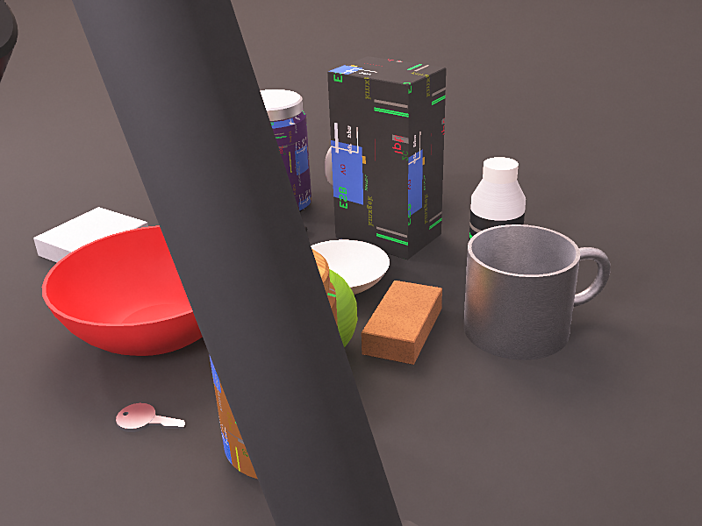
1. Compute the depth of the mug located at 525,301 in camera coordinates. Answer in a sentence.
The depth of the mug located at 525,301 is 55.4 centimeters.
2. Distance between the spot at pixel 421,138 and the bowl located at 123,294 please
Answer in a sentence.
The actual distance between the spot at pixel 421,138 and the bowl located at 123,294 is close to 30.5 centimeters.
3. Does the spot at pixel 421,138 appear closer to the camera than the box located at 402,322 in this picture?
no
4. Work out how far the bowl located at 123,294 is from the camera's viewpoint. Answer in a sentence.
From where the picture was taken, the bowl located at 123,294 is about 66.2 centimeters away.
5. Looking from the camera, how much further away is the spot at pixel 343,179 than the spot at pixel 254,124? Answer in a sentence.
Subtracting the depth of the spot at pixel 254,124 from that of the spot at pixel 343,179 gives 51.9 centimeters.
